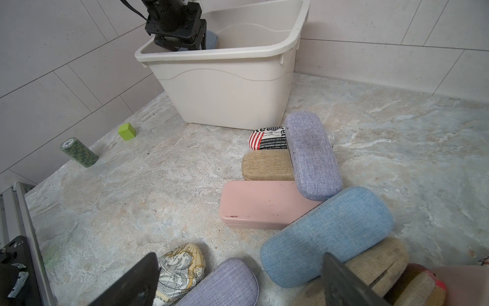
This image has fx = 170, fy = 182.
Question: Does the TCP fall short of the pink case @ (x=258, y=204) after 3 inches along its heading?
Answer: yes

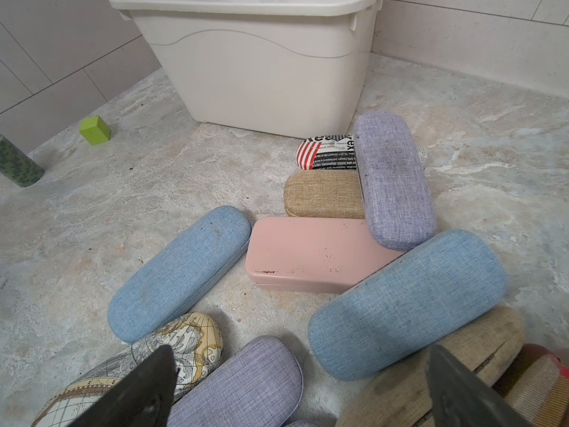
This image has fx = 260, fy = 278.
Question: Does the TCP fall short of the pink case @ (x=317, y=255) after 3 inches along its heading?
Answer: yes

